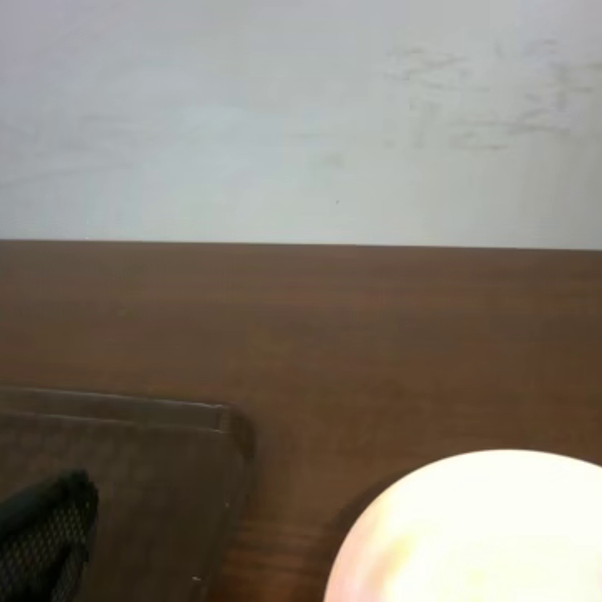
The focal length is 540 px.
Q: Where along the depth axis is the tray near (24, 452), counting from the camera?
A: ~34.8cm
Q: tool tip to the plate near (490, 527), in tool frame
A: right by 7.3cm; down by 15.7cm; forward by 13.8cm
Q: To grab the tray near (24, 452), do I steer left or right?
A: left
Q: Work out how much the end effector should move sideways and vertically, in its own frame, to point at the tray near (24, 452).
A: left by 21.3cm; down by 16.4cm
